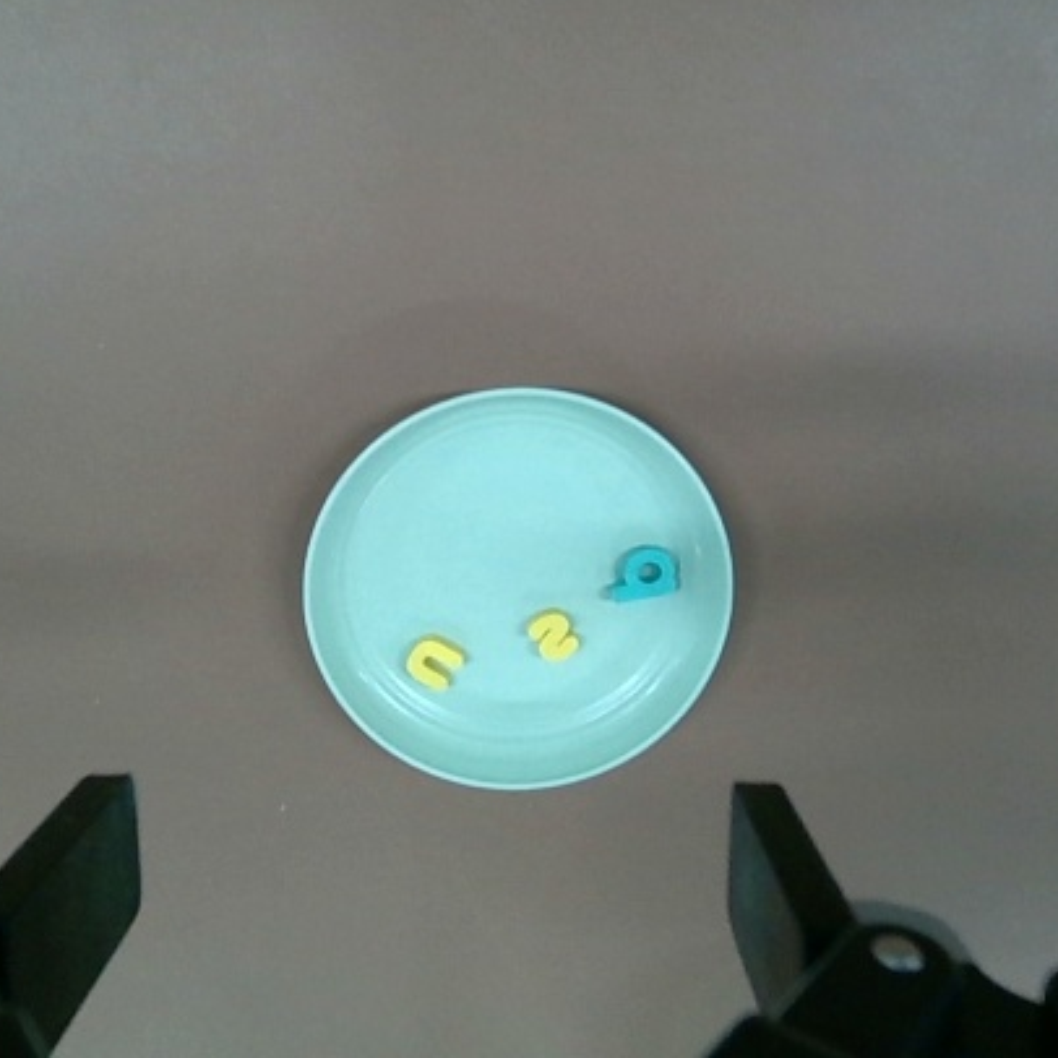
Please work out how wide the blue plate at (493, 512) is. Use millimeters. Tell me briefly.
The real width of the blue plate at (493, 512) is roughly 196 millimeters.
